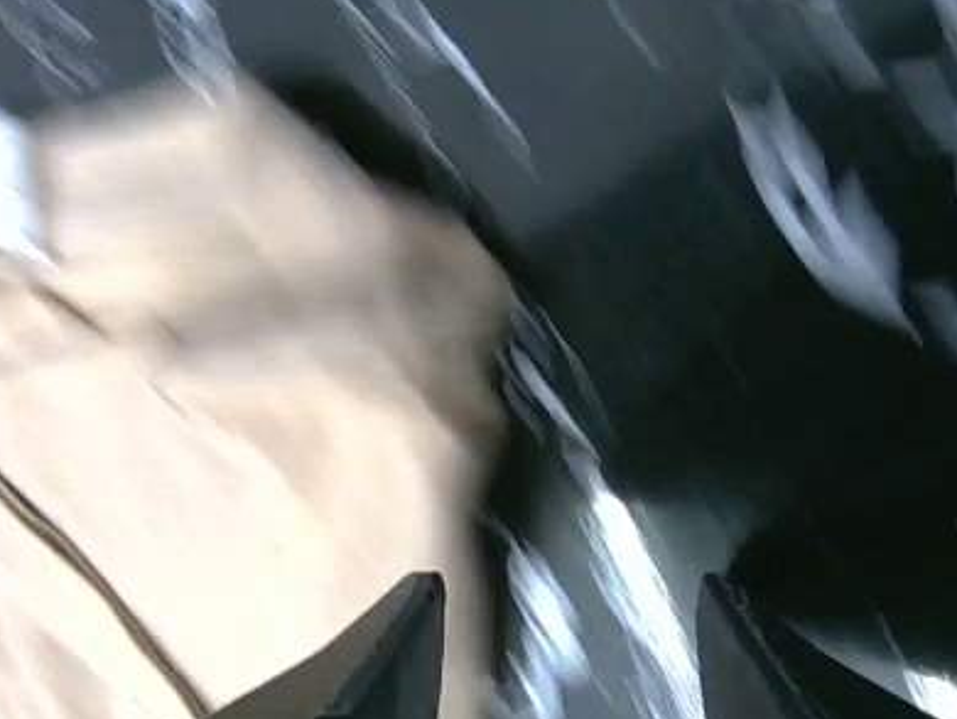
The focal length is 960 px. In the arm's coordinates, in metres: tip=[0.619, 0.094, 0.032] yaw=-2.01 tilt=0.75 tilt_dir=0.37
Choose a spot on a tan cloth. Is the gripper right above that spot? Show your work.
Tan cloth: at (180, 435)
Going straight down, the gripper lands at: (622, 555)
Gap right in the image ≈ -0.111 m
Gap up in the image ≈ 0.002 m
Image right, in the arm's axes = (cos(yaw), sin(yaw)) = (cos(-2.01), sin(-2.01)) = (-0.425, -0.905)
Image up, in the arm's axes = (-sin(yaw), cos(yaw)) = (0.905, -0.425)
Move = gap right * image right + gap up * image up = -0.111 * (-0.425, -0.905) + 0.002 * (0.905, -0.425) = (0.049, 0.100) m
Goal = tip + move = (0.619, 0.094) + (0.049, 0.100) = (0.668, 0.194) m
Length of the move = sqrt(0.049^2 + 0.100^2) = 0.111 m
Lined up (within 0.02 m)? 0.111 >= 0.02, so no
